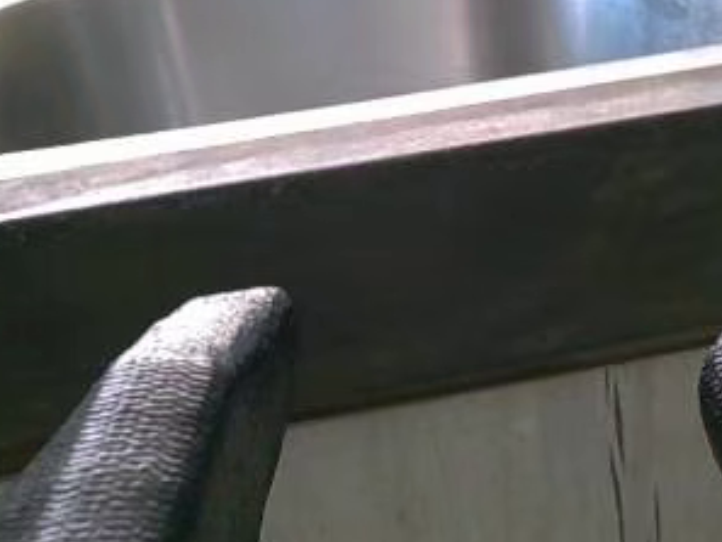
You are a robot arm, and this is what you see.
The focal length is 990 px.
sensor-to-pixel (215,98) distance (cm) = 74
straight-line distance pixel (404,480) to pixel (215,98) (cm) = 46
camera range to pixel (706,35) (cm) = 55
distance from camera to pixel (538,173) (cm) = 27
